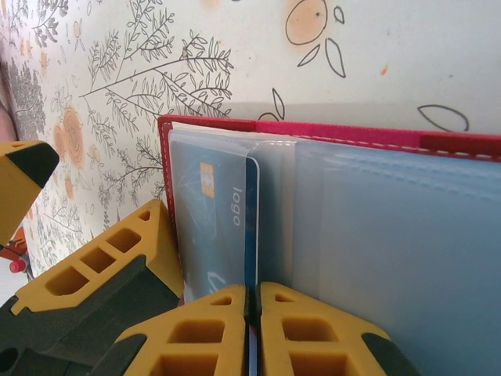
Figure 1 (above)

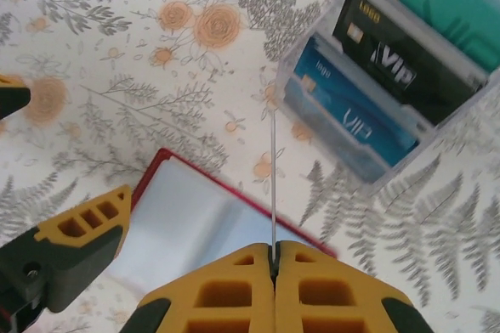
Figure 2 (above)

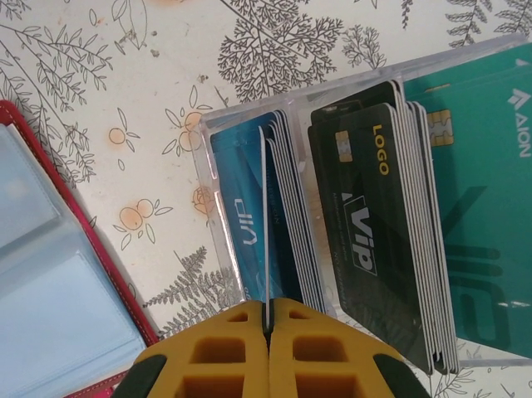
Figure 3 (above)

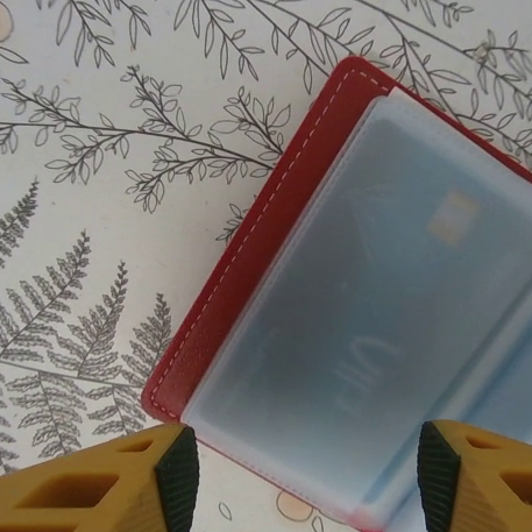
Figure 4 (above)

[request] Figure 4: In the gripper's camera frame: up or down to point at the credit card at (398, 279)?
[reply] up
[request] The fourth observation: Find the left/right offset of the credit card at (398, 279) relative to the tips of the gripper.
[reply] 0.9in right
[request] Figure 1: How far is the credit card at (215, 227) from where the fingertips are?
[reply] 1.1in
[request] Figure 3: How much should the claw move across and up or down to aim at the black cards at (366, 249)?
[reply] 1.4in right, 0.1in up
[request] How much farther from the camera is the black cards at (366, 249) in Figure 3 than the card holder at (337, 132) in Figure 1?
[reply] 1.7in
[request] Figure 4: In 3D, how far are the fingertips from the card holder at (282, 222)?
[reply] 2.1in
